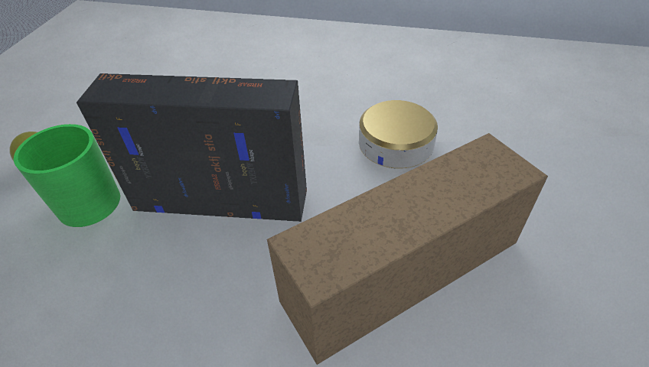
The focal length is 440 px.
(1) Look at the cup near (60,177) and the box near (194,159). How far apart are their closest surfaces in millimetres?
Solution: 17 millimetres
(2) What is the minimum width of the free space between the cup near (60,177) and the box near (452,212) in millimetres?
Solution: 203 millimetres
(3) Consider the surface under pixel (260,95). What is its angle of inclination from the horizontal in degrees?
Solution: 0°
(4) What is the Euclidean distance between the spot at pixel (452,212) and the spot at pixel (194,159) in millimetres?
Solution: 220 millimetres
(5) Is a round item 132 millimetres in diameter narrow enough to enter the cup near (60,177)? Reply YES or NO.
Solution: NO
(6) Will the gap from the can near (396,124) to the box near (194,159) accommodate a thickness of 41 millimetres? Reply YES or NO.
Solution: YES
